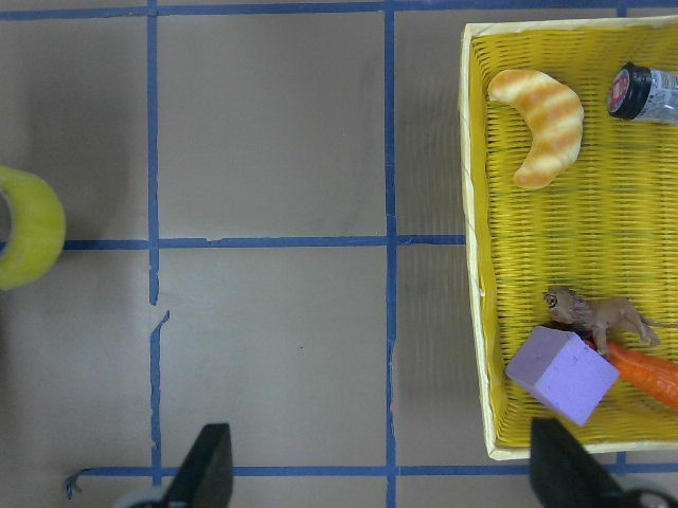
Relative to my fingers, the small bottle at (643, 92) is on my right.
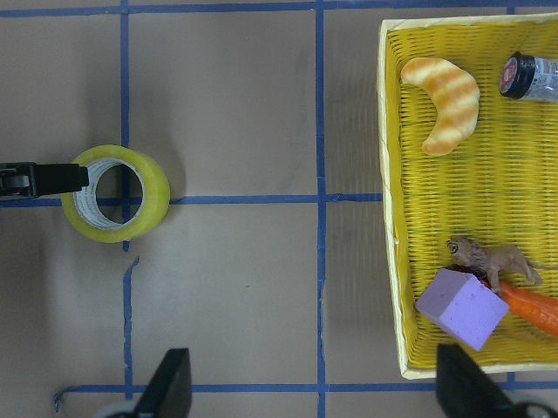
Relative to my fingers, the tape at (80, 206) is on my left.
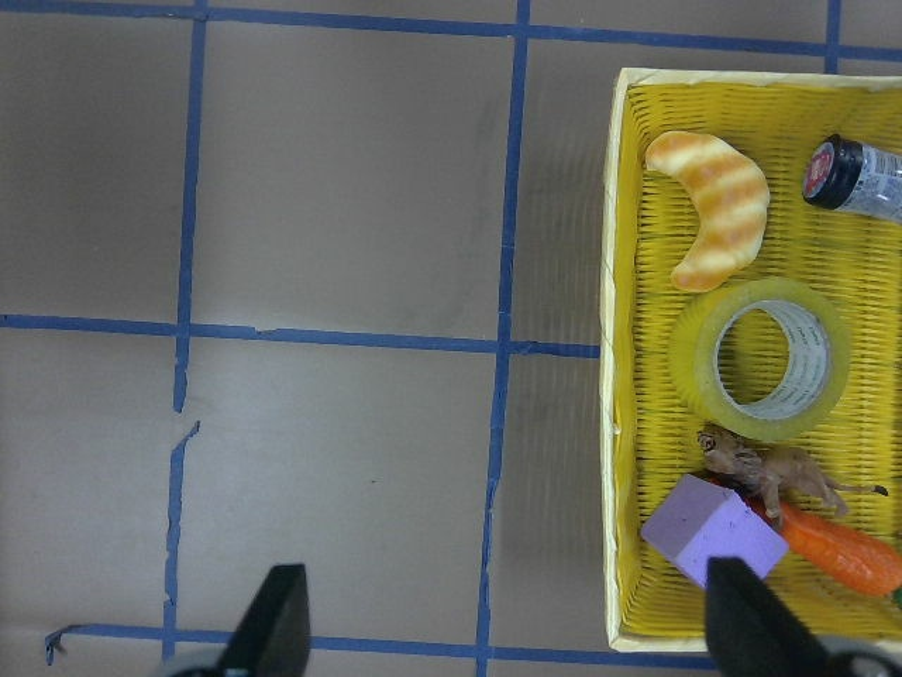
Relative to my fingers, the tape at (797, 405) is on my right.
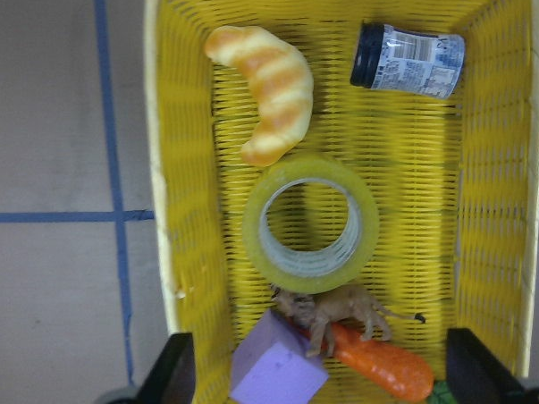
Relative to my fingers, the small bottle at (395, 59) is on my right.
